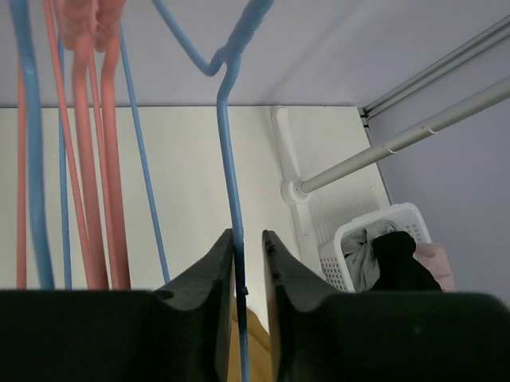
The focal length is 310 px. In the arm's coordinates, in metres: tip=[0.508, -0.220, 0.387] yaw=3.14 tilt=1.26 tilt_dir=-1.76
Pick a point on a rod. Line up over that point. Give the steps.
Rod: pixel (496, 93)
Spot straight below the gripper: (130, 279)
Error right in the image ≈ 0.265 m
Error up in the image ≈ 0.169 m
Image right, in the arm's axes = (cos(yaw), sin(yaw)) = (cos(3.14), sin(3.14)) = (-1.000, 0.002)
Image up, in the arm's axes = (-sin(yaw), cos(yaw)) = (-0.002, -1.000)
Move = error right × image right + error up × image up = 0.265 × (-1.000, 0.002) + 0.169 × (-0.002, -1.000) = (-0.265, -0.168) m
Goal = tip + move = (0.508, -0.220) + (-0.265, -0.168) = (0.243, -0.388) m
Length of the move = √((-0.265)² + (-0.168)²) = 0.314 m
Already lined up (within 0.02 m)? 0.314 ≥ 0.02, so no
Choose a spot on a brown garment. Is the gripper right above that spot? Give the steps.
Brown garment: pixel (259, 344)
Spot straight below the gripper: (130, 279)
Error right in the image ≈ 0.213 m
Error up in the image ≈ -0.095 m
Image right, in the arm's axes = (cos(yaw), sin(yaw)) = (cos(3.14), sin(3.14)) = (-1.000, 0.002)
Image up, in the arm's axes = (-sin(yaw), cos(yaw)) = (-0.002, -1.000)
Move = error right × image right + error up × image up = 0.213 × (-1.000, 0.002) + (-0.095) × (-0.002, -1.000) = (-0.213, 0.095) m
Goal = tip + move = (0.508, -0.220) + (-0.213, 0.095) = (0.295, -0.125) m
Length of the move = √((-0.213)² + 0.095²) = 0.233 m
Lined up (within 0.02 m)? 0.233 ≥ 0.02, so no
